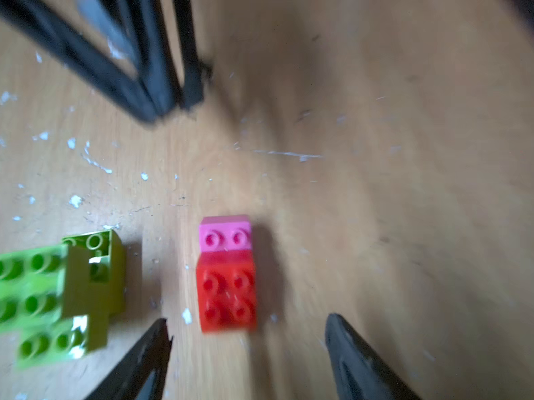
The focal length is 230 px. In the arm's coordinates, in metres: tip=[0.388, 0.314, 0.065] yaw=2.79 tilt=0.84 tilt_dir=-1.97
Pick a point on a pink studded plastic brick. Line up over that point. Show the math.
Pink studded plastic brick: at (224, 231)
Where the gripper would land: (239, 321)
Offset right in the picture: about -0.010 m
Offset up in the picture: about 0.047 m
Picture right, in the arm's axes = (cos(yaw), sin(yaw)) = (cos(2.79), sin(2.79)) = (-0.939, 0.344)
Picture up, in the arm's axes = (-sin(yaw), cos(yaw)) = (-0.344, -0.939)
Move = offset right * picture right + offset up * picture up = -0.010 * (-0.939, 0.344) + 0.047 * (-0.344, -0.939) = (-0.007, -0.048) m
Goal = tip + move = (0.388, 0.314) + (-0.007, -0.048) = (0.381, 0.266) m
Distance to move = sqrt((-0.007)^2 + (-0.048)^2) = 0.049 m
Lined up already (within 0.02 m)? 0.049 >= 0.02, so no
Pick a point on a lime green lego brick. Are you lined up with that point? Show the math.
Lime green lego brick: at (60, 341)
Where the gripper would land: (239, 321)
Offset right in the picture: about -0.084 m
Offset up in the picture: about -0.007 m
Picture right, in the arm's axes = (cos(yaw), sin(yaw)) = (cos(2.79), sin(2.79)) = (-0.939, 0.344)
Picture up, in the arm's axes = (-sin(yaw), cos(yaw)) = (-0.344, -0.939)
Move = offset right * picture right + offset up * picture up = -0.084 * (-0.939, 0.344) + (-0.007) * (-0.344, -0.939) = (0.081, -0.022) m
Goal = tip + move = (0.388, 0.314) + (0.081, -0.022) = (0.469, 0.292) m
Distance to move = sqrt(0.081^2 + (-0.022)^2) = 0.084 m
Lined up (within 0.02 m)? 0.084 >= 0.02, so no
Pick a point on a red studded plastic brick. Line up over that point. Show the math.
Red studded plastic brick: at (224, 268)
Where the gripper would land: (239, 321)
Offset right in the picture: about -0.009 m
Offset up in the picture: about 0.025 m
Picture right, in the arm's axes = (cos(yaw), sin(yaw)) = (cos(2.79), sin(2.79)) = (-0.939, 0.344)
Picture up, in the arm's axes = (-sin(yaw), cos(yaw)) = (-0.344, -0.939)
Move = offset right * picture right + offset up * picture up = -0.009 * (-0.939, 0.344) + 0.025 * (-0.344, -0.939) = (0.000, -0.027) m
Goal = tip + move = (0.388, 0.314) + (0.000, -0.027) = (0.388, 0.287) m
Distance to move = sqrt(0.000^2 + (-0.027)^2) = 0.027 m
Lined up already (within 0.02 m)? 0.027 >= 0.02, so no
